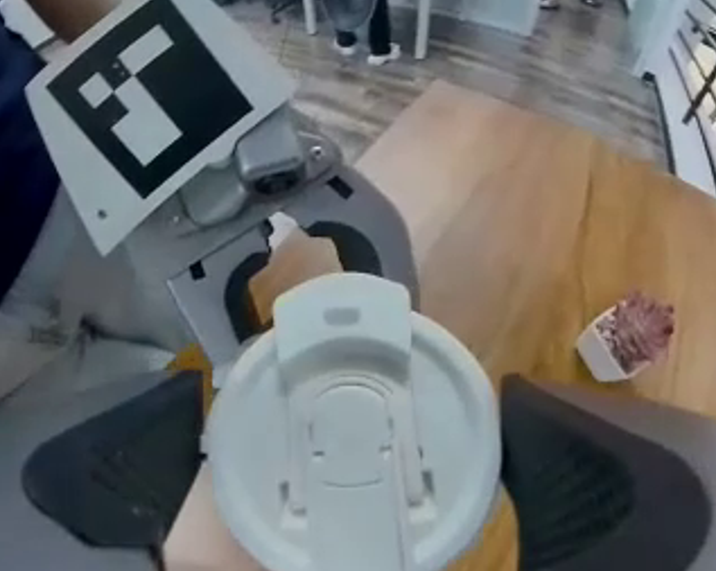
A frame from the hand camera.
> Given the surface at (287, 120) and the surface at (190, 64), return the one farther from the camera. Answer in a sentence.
Between the surface at (287, 120) and the surface at (190, 64), the greater distance from the camera belongs to the surface at (287, 120).
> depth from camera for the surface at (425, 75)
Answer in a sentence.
The estimated depth of the surface at (425, 75) from the camera is 177.4cm.
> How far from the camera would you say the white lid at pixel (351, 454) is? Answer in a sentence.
From the viewpoint of this photo, the white lid at pixel (351, 454) is 7.8cm away.
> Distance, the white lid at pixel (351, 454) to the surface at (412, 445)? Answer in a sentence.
A string stretched from the white lid at pixel (351, 454) to the surface at (412, 445) would measure 1.4cm.
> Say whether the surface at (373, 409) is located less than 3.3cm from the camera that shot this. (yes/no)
No
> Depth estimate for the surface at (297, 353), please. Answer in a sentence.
From the viewpoint of this photo, the surface at (297, 353) is 8.5cm away.
